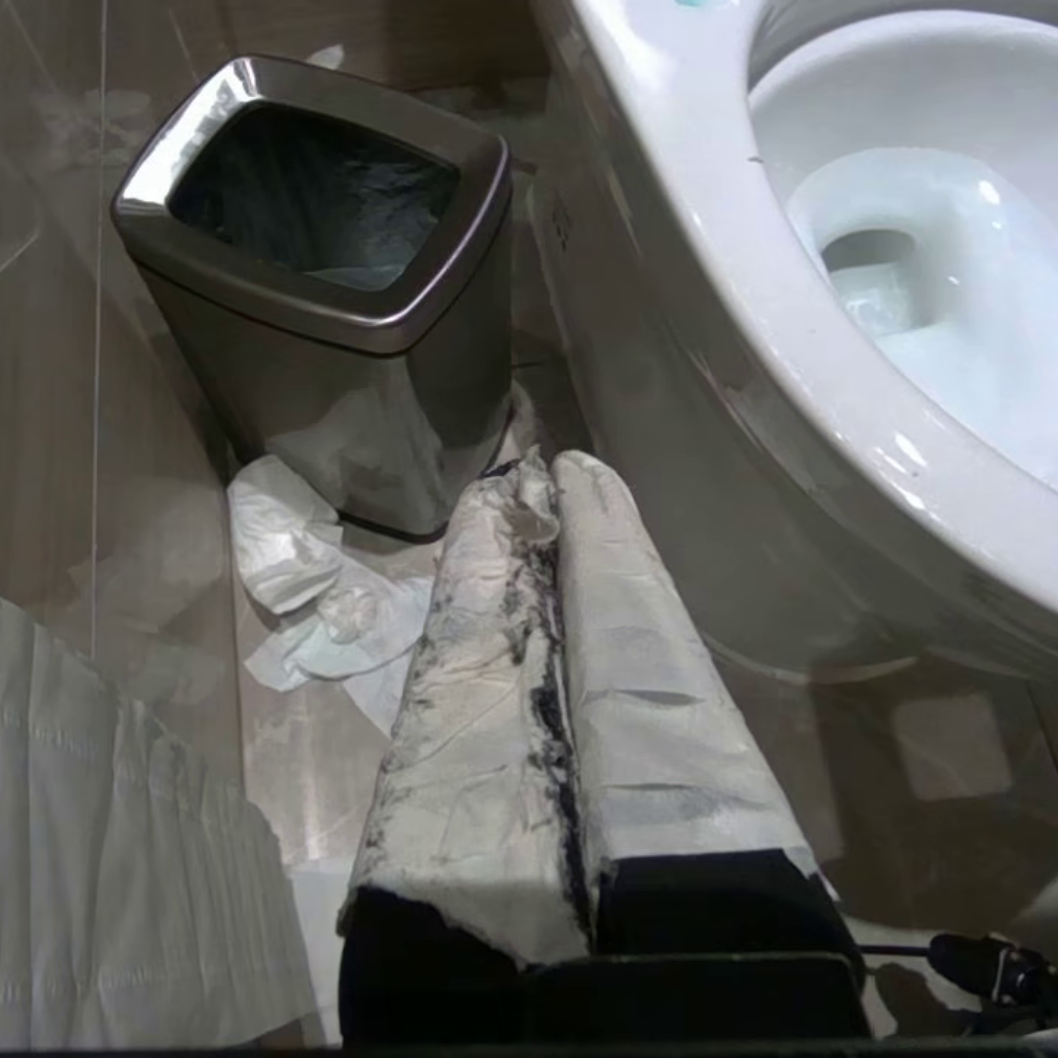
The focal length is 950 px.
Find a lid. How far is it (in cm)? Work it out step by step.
Pixel: (309, 203)
Opposite edges: (157, 132), (474, 268)
Span in pixels = √((474 − 157)² + (268 − 132)²) = 345 px
Physical span ≈ 23.3 cm
Depth = focal length × physical span ÷ span in pixels = 950 × 23.3 ÷ 345 = 64.2 cm
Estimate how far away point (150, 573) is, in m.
0.627
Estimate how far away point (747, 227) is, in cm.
41.0
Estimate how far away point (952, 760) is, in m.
0.693
